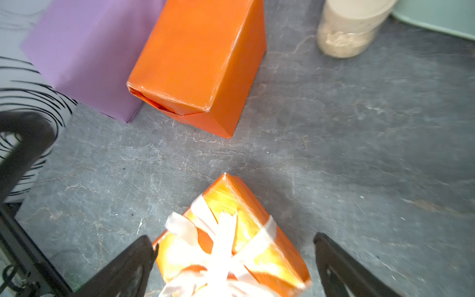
If I want the fingers aimed exactly at the small orange gift box @ x=226, y=253, how do I shift them without going forward, in centimeters? Answer in JSON. Count right and up as positive.
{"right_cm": -0.7, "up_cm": -7.8}
Would moving the gripper 2 cm in its pointing direction leave it still before the small orange gift box @ x=226, y=253? Answer in JSON.
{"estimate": true}
